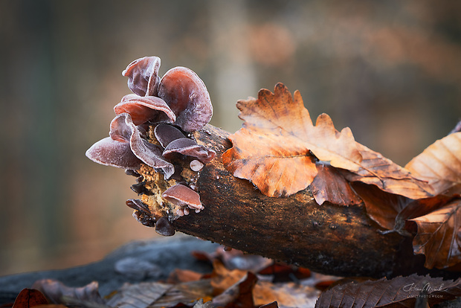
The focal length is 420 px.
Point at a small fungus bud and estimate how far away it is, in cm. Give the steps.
Pixel: (189, 149)
Edges: (166, 146), (216, 154)
Apparent span = sqrt((216 - 166)^2 + (154 - 146)^2) = 51 px
Actual span: about 2.5 cm
Depth = focal length * actual span / apparent span = 420 * 2.5 / 51 = 20.6 cm
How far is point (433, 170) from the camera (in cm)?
27.6
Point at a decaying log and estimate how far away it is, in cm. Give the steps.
Pixel: (280, 221)
Edges: (140, 172), (421, 268)
Apparent span = sqrt((421 - 140)^2 + (268 - 172)^2) = 297 px
Actual span: about 17.5 cm
Depth = focal length * actual span / apparent span = 420 * 17.5 / 297 = 24.7 cm
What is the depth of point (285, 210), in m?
0.24
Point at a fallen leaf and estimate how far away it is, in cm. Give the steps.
Pixel: (301, 146)
Edges: (237, 131), (430, 187)
Apparent span = sqrt((430 - 237)^2 + (187 - 131)^2) = 201 px
Actual span: about 12.2 cm
Depth = focal length * actual span / apparent span = 420 * 12.2 / 201 = 25.5 cm
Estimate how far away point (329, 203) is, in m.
0.25
